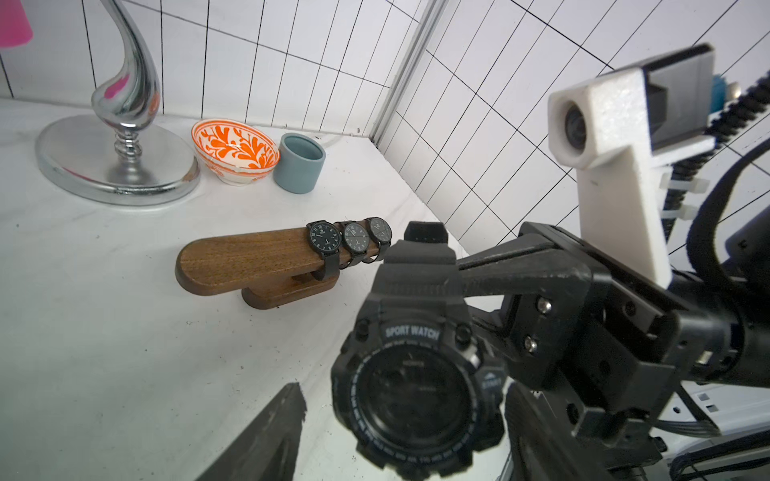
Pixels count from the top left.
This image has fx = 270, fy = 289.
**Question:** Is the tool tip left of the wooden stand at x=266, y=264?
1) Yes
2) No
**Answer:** 2

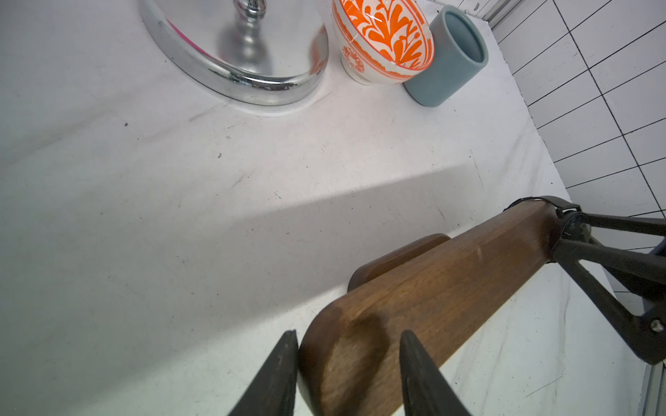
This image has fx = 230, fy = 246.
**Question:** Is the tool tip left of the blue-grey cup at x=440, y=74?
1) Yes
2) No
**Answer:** 1

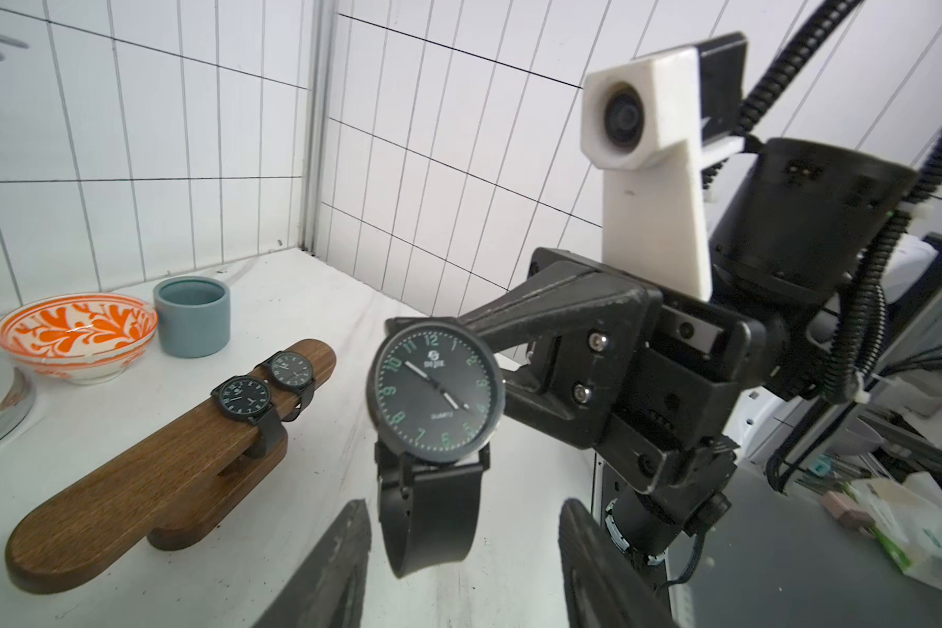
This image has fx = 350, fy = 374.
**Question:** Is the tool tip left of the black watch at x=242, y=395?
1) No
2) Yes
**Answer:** 1

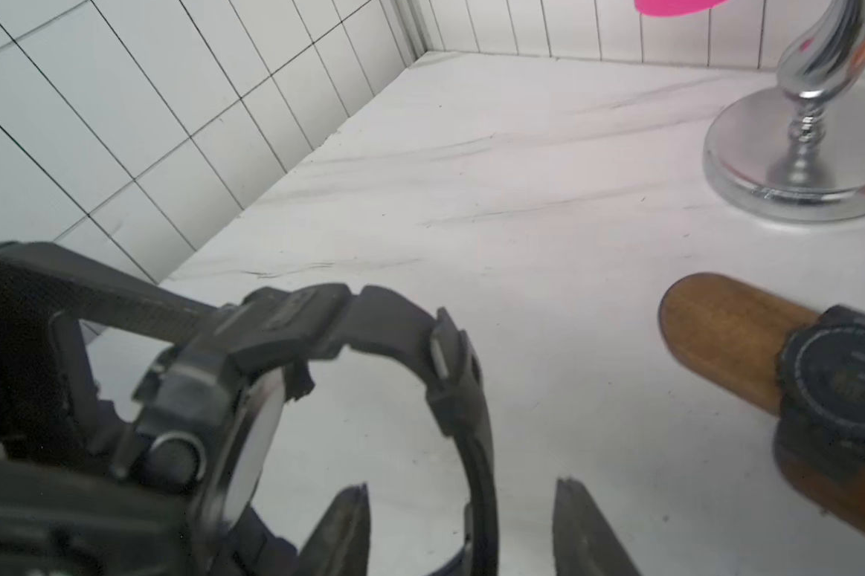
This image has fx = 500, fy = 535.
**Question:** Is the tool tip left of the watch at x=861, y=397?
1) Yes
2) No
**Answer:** 1

